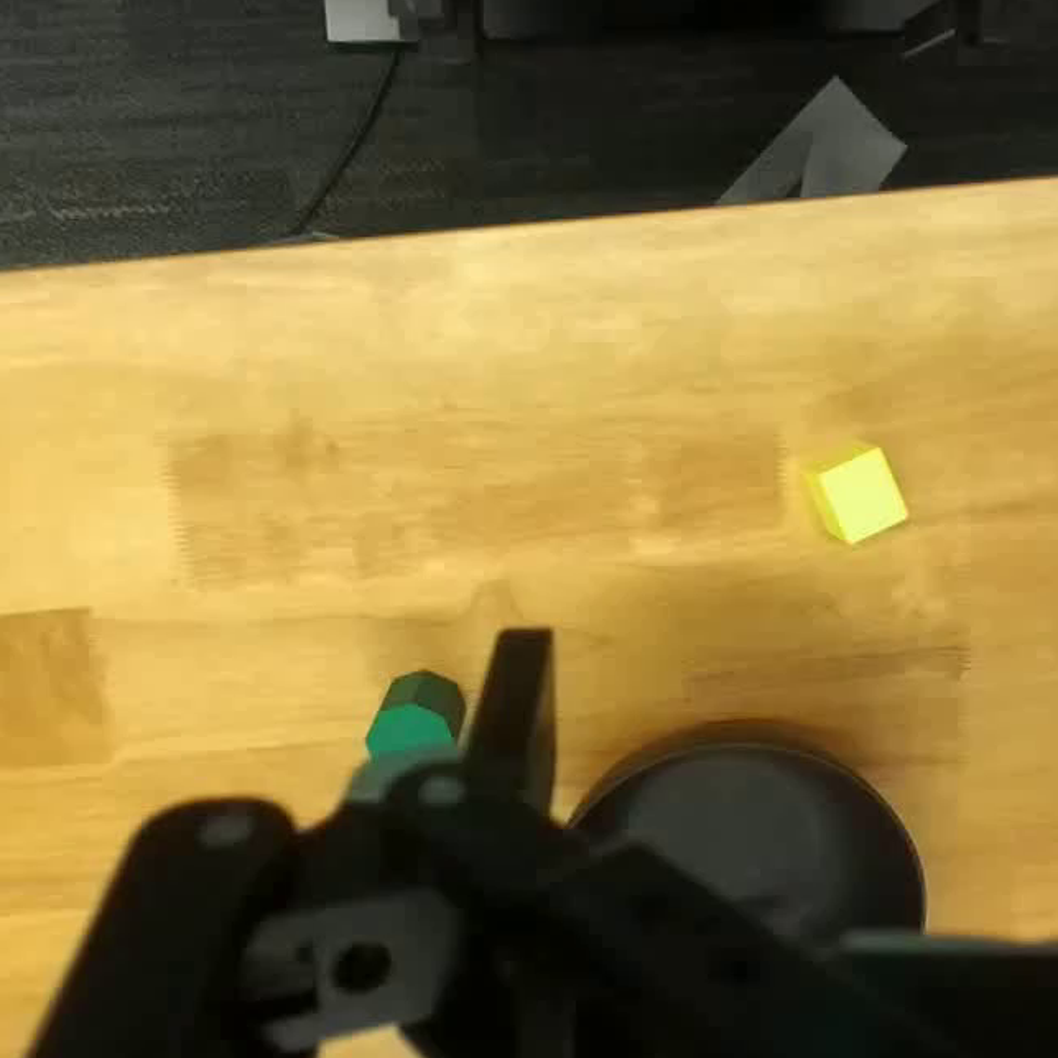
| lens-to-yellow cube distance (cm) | 52.0 |
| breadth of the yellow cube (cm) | 3.5 |
